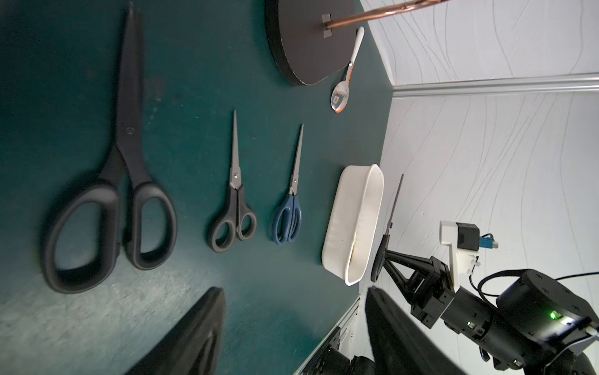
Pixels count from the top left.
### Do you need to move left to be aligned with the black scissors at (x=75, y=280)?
Yes.

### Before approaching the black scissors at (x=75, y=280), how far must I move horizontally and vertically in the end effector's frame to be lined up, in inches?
Left 5.5 in, down 1.0 in.

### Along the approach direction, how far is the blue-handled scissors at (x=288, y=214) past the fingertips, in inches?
7.6 in.

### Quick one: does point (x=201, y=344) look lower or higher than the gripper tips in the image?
Lower.

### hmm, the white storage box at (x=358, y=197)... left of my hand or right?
Right.

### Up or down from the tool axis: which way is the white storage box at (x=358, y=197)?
Down.

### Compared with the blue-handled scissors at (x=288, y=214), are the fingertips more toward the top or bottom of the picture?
Bottom.

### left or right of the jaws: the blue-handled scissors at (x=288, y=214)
Left.

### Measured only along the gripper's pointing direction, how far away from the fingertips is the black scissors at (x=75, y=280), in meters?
0.030 m.

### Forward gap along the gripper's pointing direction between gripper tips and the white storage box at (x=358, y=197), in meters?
0.309 m.

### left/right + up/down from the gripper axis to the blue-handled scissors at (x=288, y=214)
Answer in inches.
Left 0.5 in, down 3.6 in.

